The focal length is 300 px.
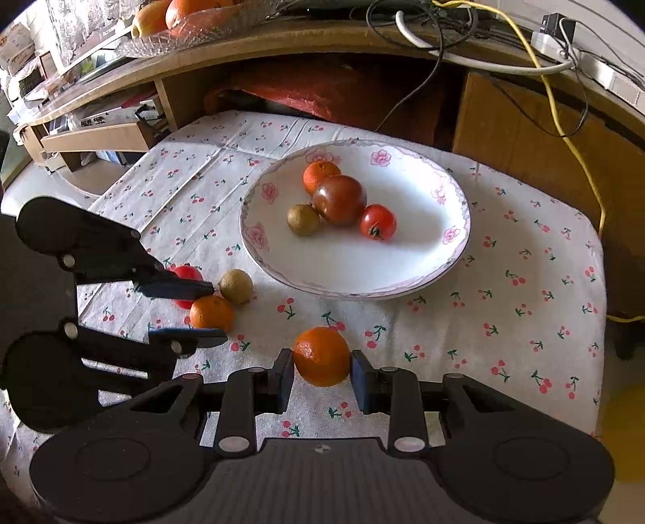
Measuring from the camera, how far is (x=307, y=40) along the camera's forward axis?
0.726 ft

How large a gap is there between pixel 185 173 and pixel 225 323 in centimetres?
22.6

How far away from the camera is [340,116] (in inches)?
12.96

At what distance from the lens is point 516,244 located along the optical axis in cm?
22.3

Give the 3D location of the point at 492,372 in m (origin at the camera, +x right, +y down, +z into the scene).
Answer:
(0.112, 0.058, 0.170)

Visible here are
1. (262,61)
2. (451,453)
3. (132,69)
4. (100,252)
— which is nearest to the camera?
(451,453)

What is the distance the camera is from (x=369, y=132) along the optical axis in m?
0.309

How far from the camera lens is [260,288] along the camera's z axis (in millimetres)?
225

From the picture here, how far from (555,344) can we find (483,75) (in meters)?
0.241

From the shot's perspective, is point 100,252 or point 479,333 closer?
point 100,252

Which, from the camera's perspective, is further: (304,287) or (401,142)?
(401,142)

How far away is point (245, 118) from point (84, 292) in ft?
1.036

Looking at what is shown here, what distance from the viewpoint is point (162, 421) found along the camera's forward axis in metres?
0.059

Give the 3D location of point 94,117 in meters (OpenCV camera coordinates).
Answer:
(-0.488, -0.355, 0.418)

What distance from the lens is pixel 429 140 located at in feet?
1.199

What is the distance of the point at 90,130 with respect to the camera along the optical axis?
0.385 meters

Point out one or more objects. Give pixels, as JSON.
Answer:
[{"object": "red tomato", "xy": [186, 274]}]

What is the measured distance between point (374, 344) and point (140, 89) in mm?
587
